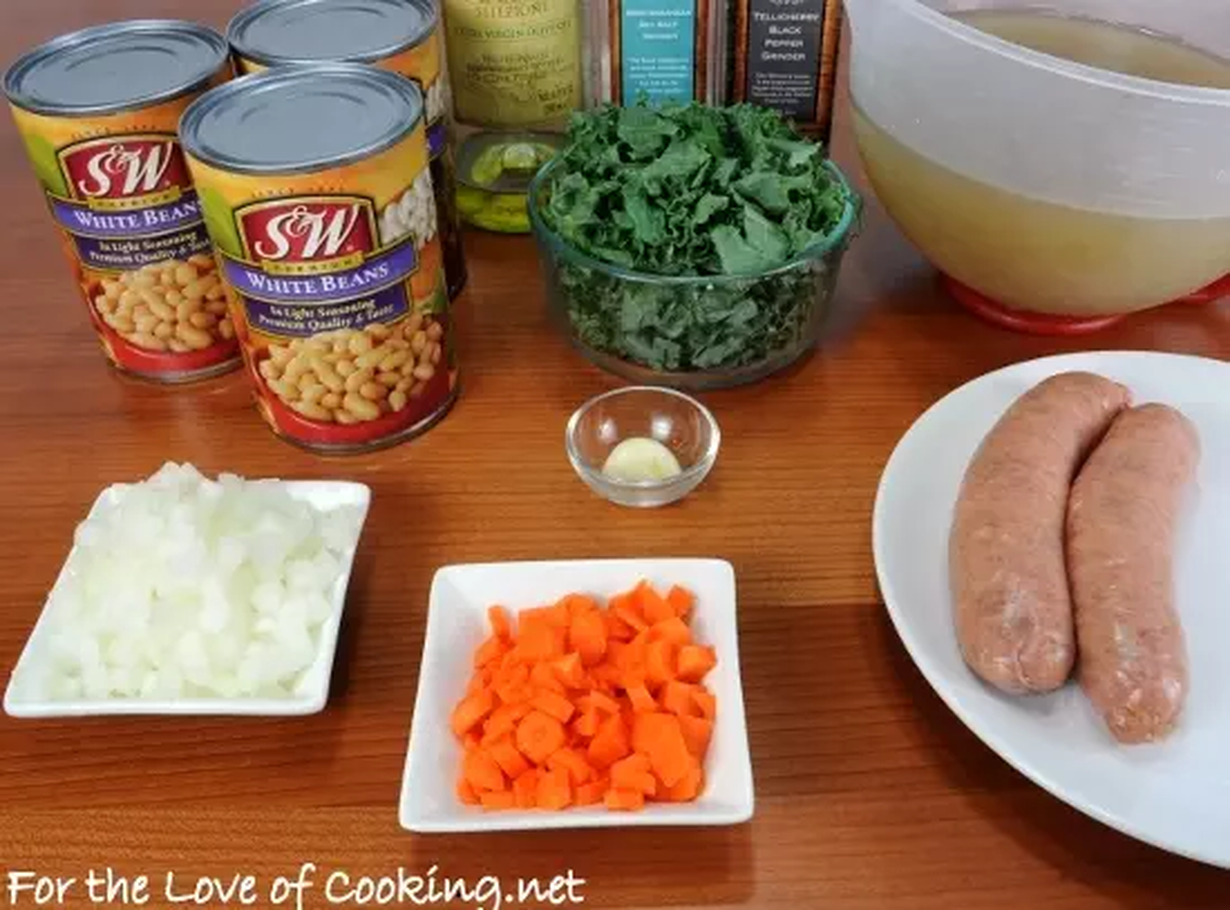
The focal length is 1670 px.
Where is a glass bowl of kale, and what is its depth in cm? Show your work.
Position in the image: (692, 242)
Edges: (531, 222), (839, 260)
Apparent size = √((839 − 531)² + (260 − 222)²) = 310 px
Real size ≈ 12.2 cm
Depth = focal length × real size / apparent size = 1670 × 12.2 / 310 = 65.7 cm
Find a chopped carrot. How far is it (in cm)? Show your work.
Position in the image: (587, 705)
Edges: (464, 745), (716, 660)
Apparent size = √((716 − 464)² + (745 − 660)²) = 266 px
Real size ≈ 8.4 cm
Depth = focal length × real size / apparent size = 1670 × 8.4 / 266 = 52.7 cm
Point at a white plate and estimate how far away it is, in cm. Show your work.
Position in the image: (540, 591)
Edges: (414, 703), (736, 680)
Apparent size = √((736 − 414)² + (703 − 680)²) = 323 px
Real size ≈ 10.5 cm
Depth = focal length × real size / apparent size = 1670 × 10.5 / 323 = 54.3 cm
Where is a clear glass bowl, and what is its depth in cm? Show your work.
Position in the image: (658, 300)
Edges: (549, 302), (830, 309)
Apparent size = √((830 − 549)² + (309 − 302)²) = 281 px
Real size ≈ 11.1 cm
Depth = focal length × real size / apparent size = 1670 × 11.1 / 281 = 66.0 cm
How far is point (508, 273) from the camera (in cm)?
75.7
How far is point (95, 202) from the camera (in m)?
0.619
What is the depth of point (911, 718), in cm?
54.6
